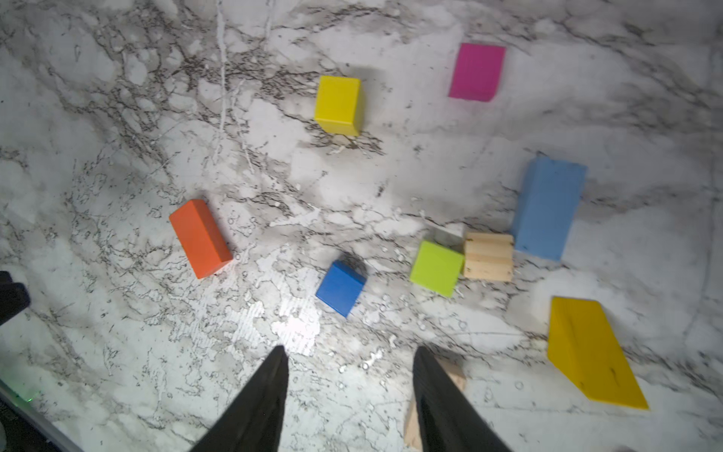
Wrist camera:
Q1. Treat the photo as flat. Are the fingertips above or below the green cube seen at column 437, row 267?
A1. below

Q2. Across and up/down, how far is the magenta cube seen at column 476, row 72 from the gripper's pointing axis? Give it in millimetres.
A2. right 88 mm, up 93 mm

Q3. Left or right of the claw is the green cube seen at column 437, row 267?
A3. right

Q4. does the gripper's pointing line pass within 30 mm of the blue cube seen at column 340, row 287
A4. no

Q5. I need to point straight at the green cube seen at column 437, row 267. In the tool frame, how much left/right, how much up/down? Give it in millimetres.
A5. right 62 mm, down 22 mm

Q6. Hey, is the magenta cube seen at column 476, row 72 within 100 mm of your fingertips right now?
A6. no

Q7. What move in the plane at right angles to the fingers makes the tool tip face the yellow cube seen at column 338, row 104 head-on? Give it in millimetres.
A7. left 7 mm, up 74 mm

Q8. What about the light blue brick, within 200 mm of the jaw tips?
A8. yes

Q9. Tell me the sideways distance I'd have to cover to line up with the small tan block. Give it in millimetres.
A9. right 96 mm

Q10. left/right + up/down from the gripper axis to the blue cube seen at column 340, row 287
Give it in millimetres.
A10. left 7 mm, down 43 mm

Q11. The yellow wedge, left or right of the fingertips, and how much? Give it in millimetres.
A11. right 145 mm

